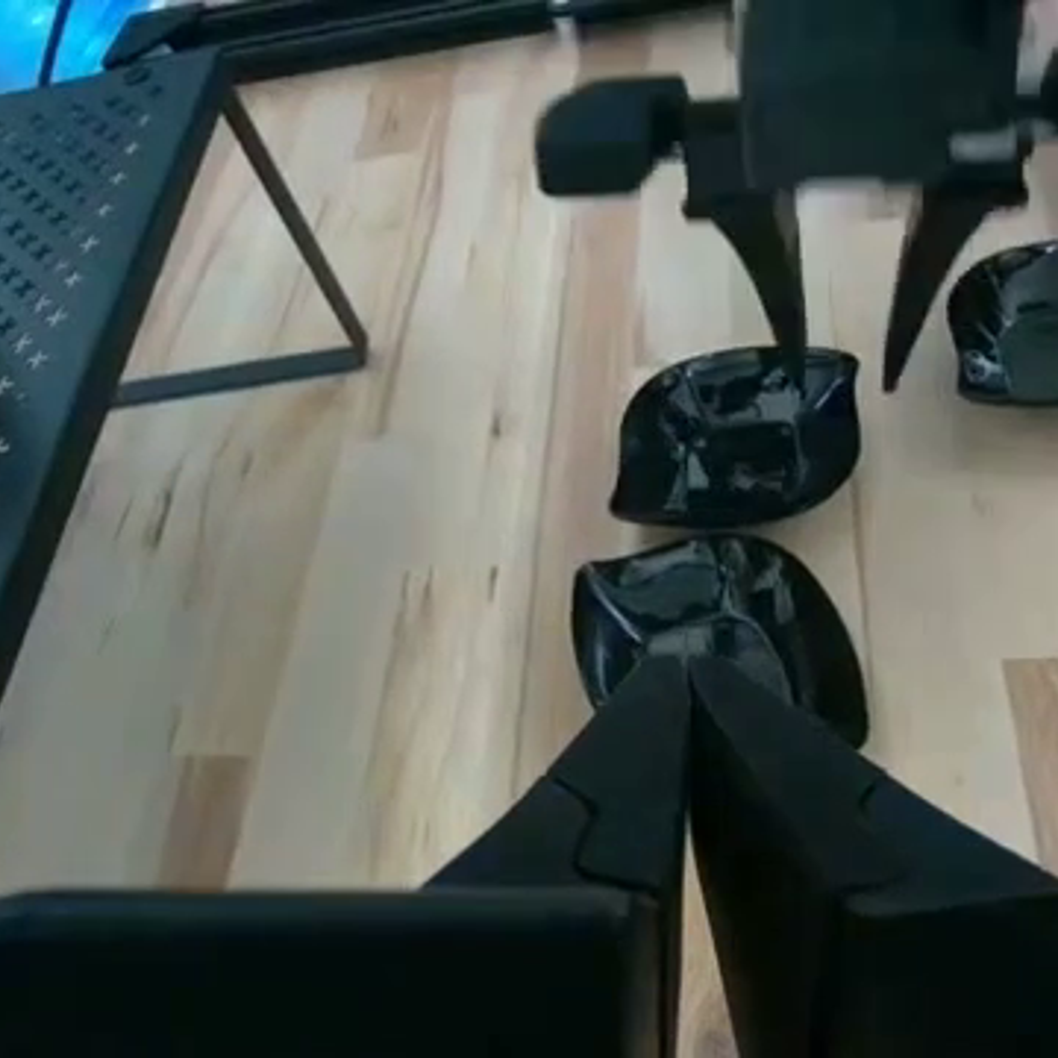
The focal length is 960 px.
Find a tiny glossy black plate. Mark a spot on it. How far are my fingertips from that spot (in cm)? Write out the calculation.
Where the fingertips would meet: at (688, 705), depth ≈ 11.0 cm
Tiny glossy black plate: at (715, 598), depth ≈ 32.3 cm
Forward = object depth - fingertip depth = 32.3 - 11.0 = 21.3 cm
Right of the fingertips ≈ 2.9 cm
Down from the fingertips ≈ 0.1 cm
Straight-line distance = √(forward² + right² + down²) = √(21.3² + 2.9² + 0.1²) = 21.5 cm
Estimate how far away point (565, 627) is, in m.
0.356
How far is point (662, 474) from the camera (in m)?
0.352
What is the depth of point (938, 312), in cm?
40.5
